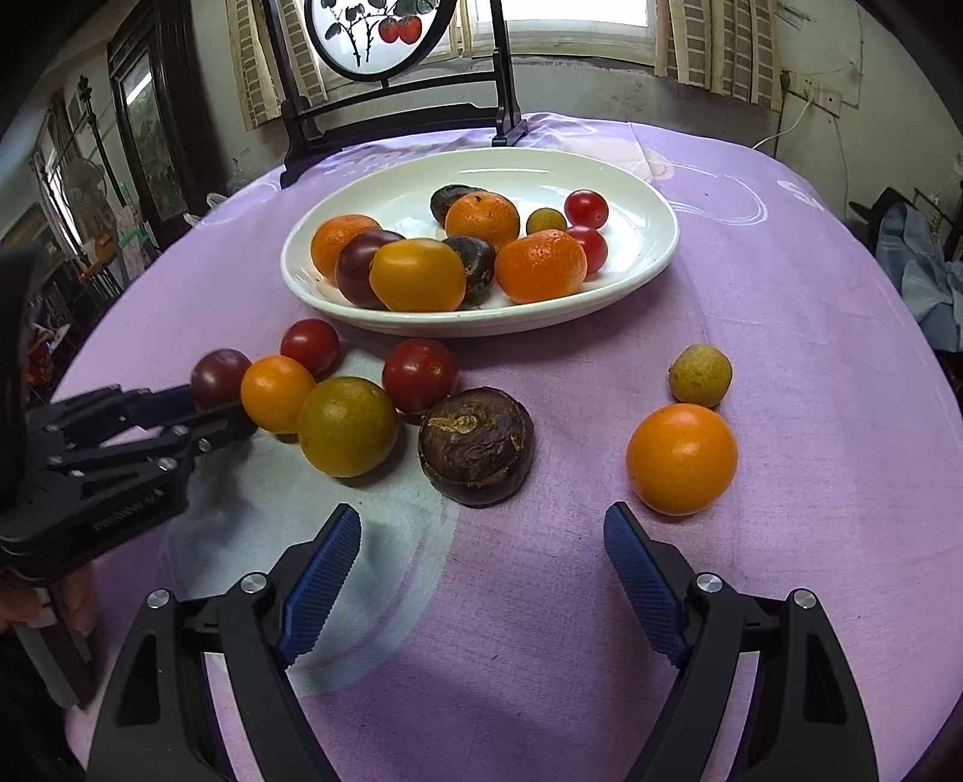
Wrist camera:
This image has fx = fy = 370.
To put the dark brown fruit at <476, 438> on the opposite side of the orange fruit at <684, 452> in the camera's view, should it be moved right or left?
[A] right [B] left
A
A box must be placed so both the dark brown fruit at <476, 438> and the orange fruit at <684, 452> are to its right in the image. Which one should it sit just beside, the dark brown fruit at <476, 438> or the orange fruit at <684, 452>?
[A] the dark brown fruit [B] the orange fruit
A
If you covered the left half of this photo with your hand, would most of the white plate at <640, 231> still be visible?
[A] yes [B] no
A
